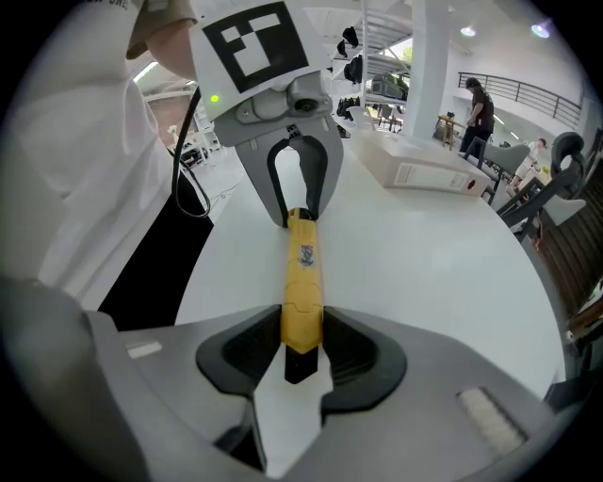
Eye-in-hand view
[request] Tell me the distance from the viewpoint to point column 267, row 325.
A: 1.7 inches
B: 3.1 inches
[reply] B
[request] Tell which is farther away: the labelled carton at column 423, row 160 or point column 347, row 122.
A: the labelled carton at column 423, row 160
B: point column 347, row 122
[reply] B
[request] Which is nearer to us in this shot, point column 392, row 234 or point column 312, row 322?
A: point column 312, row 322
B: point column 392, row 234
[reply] A
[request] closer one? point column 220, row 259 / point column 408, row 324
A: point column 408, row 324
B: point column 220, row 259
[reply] A
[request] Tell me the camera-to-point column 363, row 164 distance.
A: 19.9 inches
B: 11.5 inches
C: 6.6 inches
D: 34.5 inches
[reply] B
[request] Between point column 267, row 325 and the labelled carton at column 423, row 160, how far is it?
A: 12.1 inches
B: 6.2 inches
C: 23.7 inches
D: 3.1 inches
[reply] A
